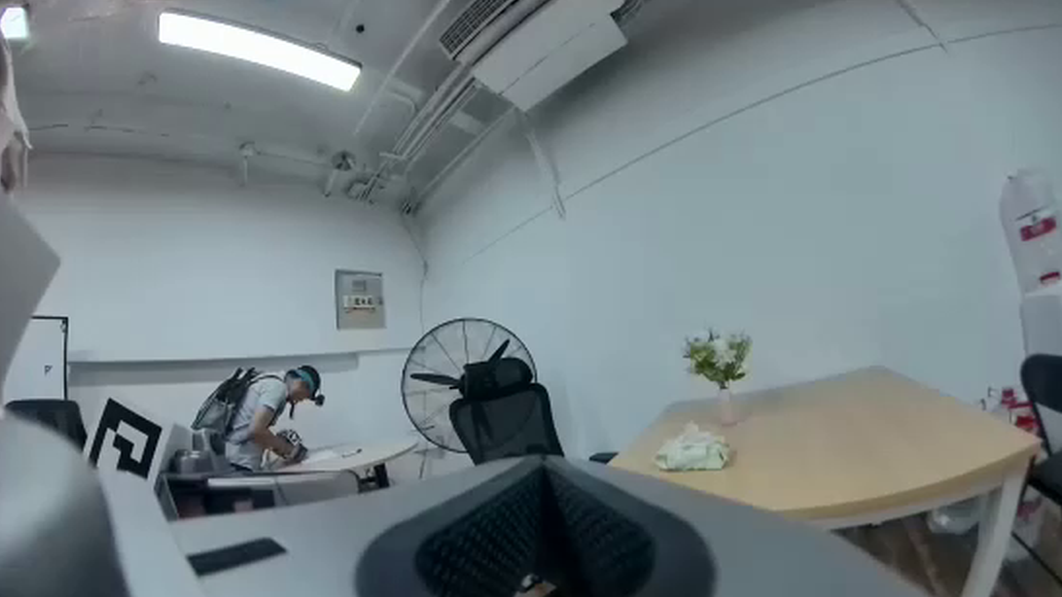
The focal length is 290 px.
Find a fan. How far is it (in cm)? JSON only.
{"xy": [456, 358], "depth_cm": 159.4}
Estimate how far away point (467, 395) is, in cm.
118.2
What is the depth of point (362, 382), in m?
2.243
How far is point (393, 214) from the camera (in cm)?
280.6
